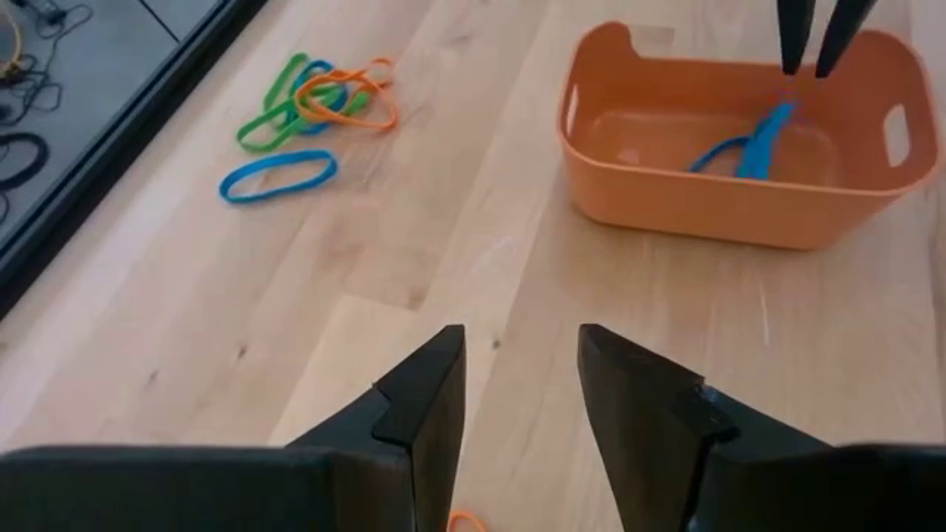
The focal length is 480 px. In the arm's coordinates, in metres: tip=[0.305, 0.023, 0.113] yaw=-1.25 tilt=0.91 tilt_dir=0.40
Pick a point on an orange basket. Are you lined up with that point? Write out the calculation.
Orange basket: at (652, 110)
Where the gripper would land if lowered straight down: (530, 456)
Offset right in the image ≈ 0.085 m
Offset up in the image ≈ 0.190 m
Image right, in the arm's axes = (cos(yaw), sin(yaw)) = (cos(-1.25), sin(-1.25)) = (0.315, -0.949)
Image up, in the arm's axes = (-sin(yaw), cos(yaw)) = (0.949, 0.315)
Move = offset right × image right + offset up × image up = 0.085 × (0.315, -0.949) + 0.190 × (0.949, 0.315) = (0.207, -0.021) m
New position = tip + move = (0.305, 0.023) + (0.207, -0.021) = (0.512, 0.002) m
Distance to move = √(0.207² + (-0.021)²) = 0.208 m
Lined up (within 0.02 m)? 0.208 ≥ 0.02, so no
